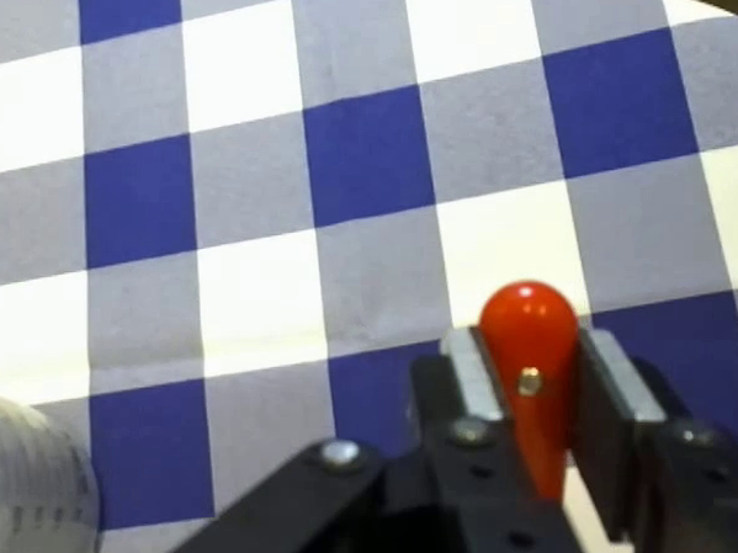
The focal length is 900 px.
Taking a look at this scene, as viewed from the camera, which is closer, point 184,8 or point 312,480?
point 312,480

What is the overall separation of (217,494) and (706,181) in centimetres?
18.0

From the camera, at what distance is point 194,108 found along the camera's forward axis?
321 millimetres

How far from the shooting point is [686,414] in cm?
13.8

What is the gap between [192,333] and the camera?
0.982 ft

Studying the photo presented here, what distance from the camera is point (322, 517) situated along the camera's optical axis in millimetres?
106

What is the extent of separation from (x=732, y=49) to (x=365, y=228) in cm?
12.8

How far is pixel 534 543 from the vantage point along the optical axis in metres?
0.097

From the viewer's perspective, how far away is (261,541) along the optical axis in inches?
3.99

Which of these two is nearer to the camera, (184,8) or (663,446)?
(663,446)

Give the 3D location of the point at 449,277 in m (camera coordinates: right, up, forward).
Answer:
(0.025, 0.000, 0.286)

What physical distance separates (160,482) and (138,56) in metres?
0.154

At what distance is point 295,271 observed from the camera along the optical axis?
29.7 centimetres

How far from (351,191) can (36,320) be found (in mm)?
119

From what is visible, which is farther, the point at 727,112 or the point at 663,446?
the point at 727,112

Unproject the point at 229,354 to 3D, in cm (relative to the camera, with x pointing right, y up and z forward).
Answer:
(-4.6, -2.5, 29.5)

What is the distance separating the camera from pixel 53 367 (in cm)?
30.6
